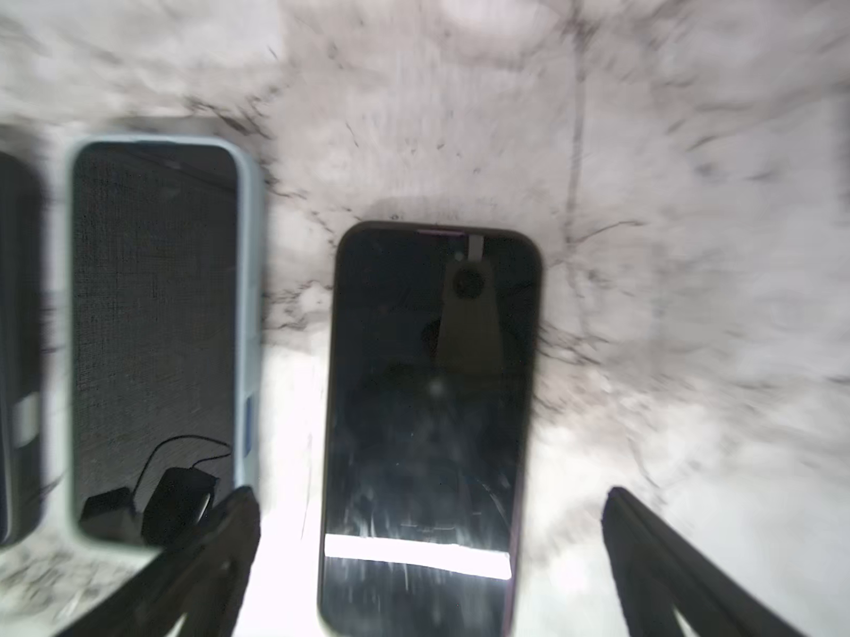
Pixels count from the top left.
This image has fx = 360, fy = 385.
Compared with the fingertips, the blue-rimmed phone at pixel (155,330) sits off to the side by 101 mm left.
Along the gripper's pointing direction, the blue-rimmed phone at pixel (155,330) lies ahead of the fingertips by 54 mm.
